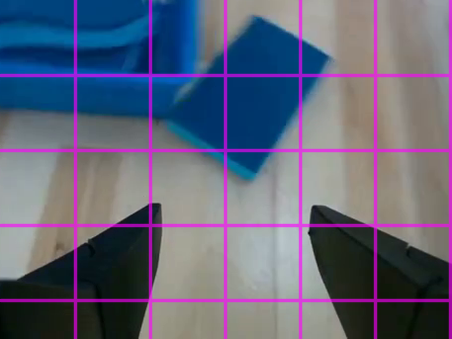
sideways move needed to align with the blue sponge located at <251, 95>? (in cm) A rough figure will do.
Approximately 2 centimeters to the right.

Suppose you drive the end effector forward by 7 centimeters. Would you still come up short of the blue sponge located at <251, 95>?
Yes.

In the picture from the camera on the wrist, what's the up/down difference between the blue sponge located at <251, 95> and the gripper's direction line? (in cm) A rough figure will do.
A correction of 2 centimeters up.

